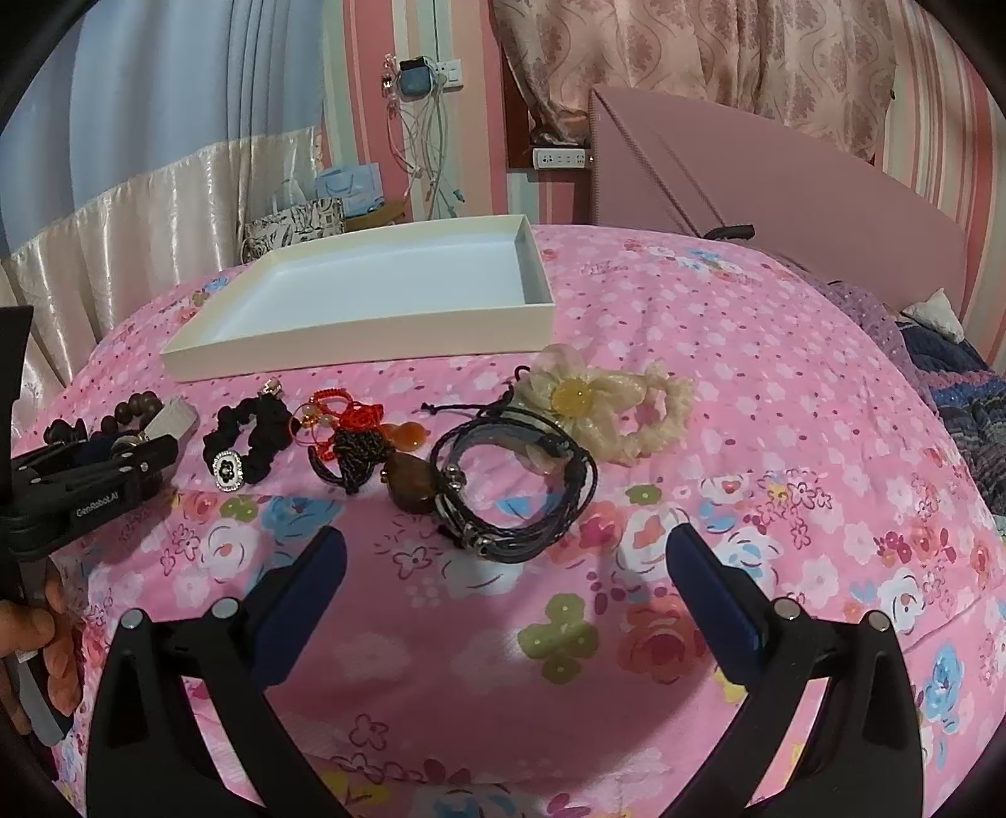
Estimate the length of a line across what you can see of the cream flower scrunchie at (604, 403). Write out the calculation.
Real span ≈ 8.6 cm
Opposite edges: (515, 390), (686, 422)
Apparent span = √((686 − 515)² + (422 − 390)²) = 174 px
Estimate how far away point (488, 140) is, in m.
0.887
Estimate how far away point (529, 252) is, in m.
0.342
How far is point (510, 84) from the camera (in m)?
0.767
